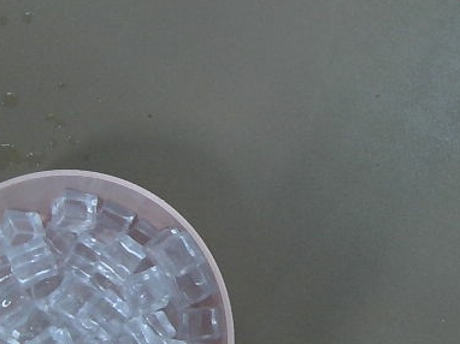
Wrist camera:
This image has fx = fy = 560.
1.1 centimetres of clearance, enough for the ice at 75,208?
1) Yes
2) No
2) No
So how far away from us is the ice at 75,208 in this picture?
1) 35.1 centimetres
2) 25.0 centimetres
1) 35.1 centimetres
